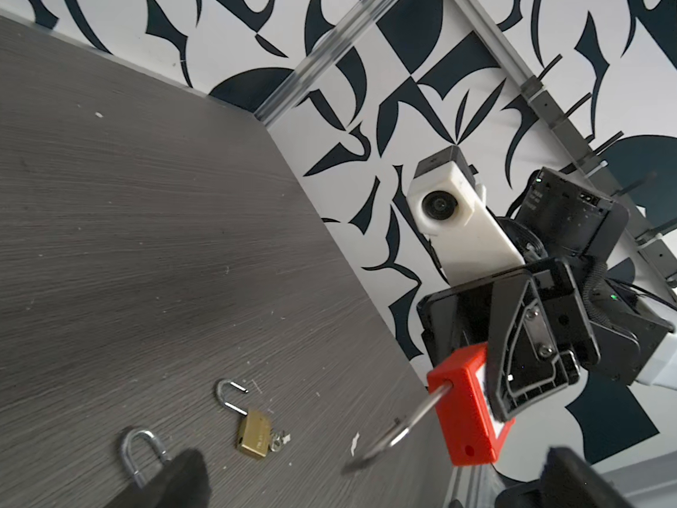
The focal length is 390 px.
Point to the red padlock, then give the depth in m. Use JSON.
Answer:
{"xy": [468, 412], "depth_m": 0.161}

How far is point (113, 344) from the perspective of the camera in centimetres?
32.3

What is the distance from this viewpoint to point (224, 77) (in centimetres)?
74.7

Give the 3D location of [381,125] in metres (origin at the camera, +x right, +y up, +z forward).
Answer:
(0.093, 0.247, 0.799)

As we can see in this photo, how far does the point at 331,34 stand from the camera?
31.69 inches

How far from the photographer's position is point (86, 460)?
0.267m

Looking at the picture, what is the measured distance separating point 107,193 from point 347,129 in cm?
52.5

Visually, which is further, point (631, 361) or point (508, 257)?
point (631, 361)

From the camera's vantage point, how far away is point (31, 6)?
48.7 centimetres

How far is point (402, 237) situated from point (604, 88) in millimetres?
428

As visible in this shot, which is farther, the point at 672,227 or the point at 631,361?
the point at 672,227

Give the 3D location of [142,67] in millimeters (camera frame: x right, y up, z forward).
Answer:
(-299, 269, 631)

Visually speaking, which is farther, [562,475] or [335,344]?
[335,344]

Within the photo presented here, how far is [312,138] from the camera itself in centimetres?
86.3

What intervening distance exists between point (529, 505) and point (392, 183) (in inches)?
21.76

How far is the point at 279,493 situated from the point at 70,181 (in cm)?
32.6

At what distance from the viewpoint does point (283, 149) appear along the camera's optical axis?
895 mm

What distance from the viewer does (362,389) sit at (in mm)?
557
